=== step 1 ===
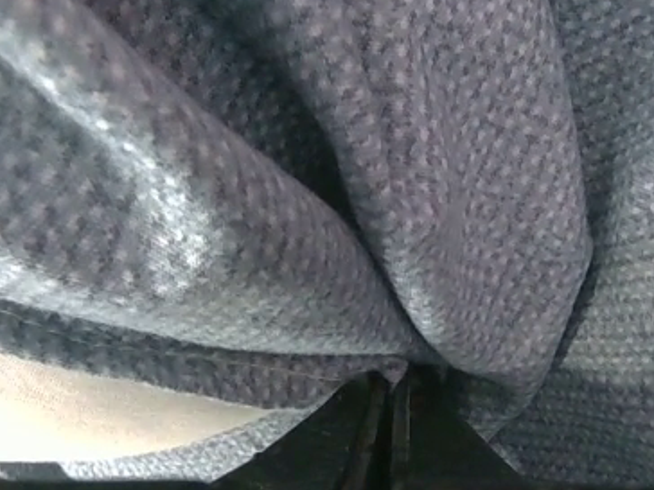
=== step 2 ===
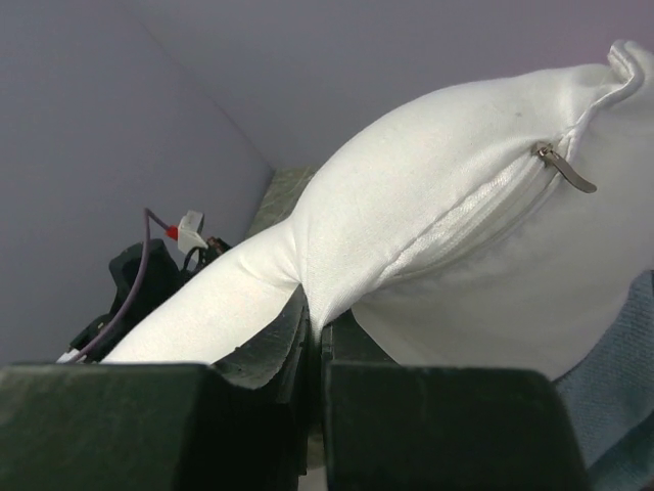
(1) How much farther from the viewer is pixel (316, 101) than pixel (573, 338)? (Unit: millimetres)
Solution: about 694 millimetres
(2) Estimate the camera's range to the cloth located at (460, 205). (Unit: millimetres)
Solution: about 113 millimetres
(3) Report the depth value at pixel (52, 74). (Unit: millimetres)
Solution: about 692 millimetres
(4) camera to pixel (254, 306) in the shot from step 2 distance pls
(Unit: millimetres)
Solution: about 147 millimetres
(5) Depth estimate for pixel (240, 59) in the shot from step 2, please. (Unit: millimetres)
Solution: about 818 millimetres
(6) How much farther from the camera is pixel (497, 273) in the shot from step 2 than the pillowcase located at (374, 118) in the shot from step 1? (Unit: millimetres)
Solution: 44 millimetres
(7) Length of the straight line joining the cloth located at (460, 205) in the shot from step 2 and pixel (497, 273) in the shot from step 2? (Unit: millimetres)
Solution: about 38 millimetres
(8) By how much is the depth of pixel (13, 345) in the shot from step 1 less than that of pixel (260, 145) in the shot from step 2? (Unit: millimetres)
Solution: 968 millimetres
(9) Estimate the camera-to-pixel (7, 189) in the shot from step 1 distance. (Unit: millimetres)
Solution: about 80 millimetres
